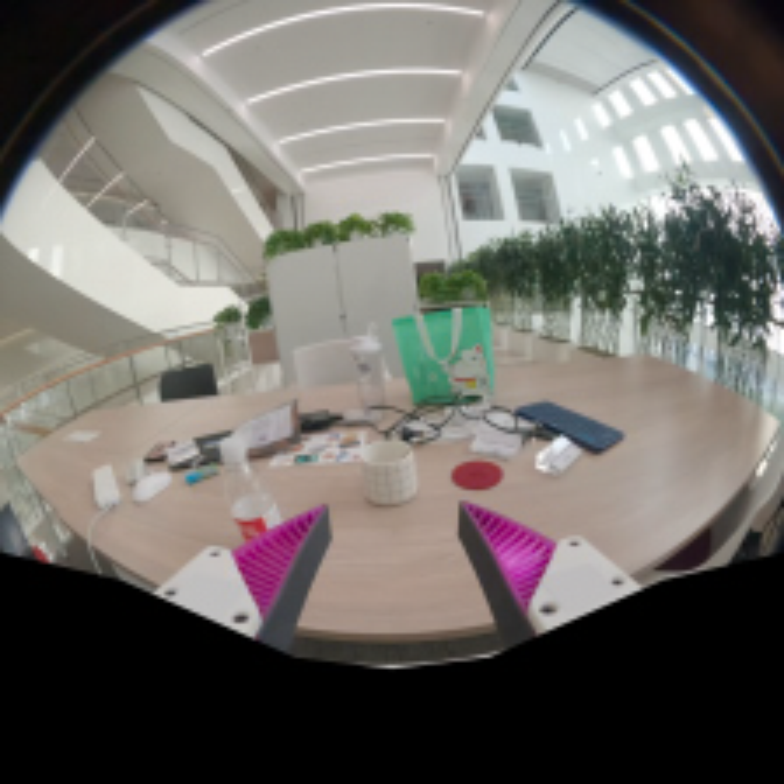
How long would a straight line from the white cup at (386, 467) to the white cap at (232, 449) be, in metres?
0.215
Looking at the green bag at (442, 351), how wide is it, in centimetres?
23.9
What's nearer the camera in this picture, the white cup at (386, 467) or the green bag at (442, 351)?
white cup
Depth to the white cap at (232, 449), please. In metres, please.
0.327
